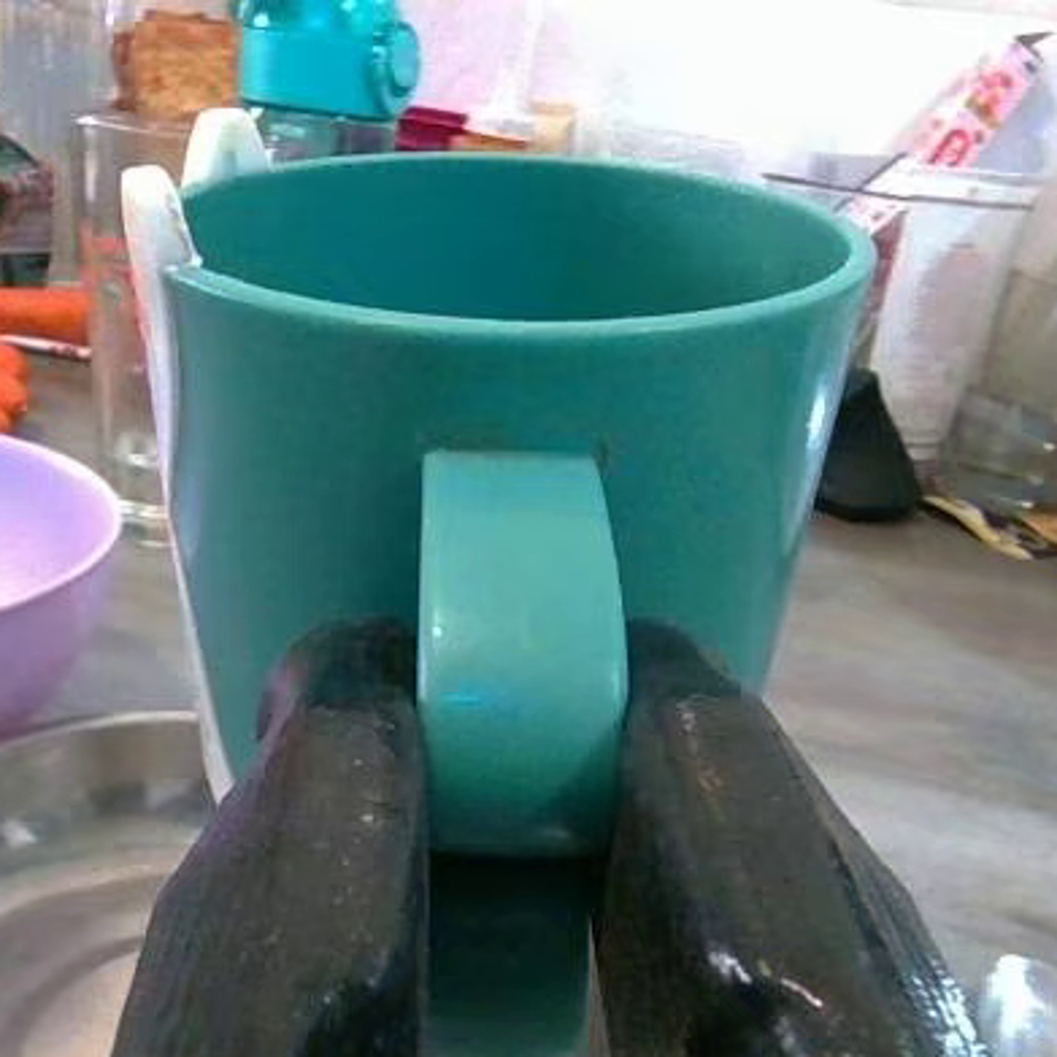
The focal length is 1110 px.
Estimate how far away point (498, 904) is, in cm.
8.2
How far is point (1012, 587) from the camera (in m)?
0.502
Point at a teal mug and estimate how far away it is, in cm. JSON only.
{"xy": [504, 404], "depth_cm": 8.8}
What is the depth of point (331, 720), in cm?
7.4
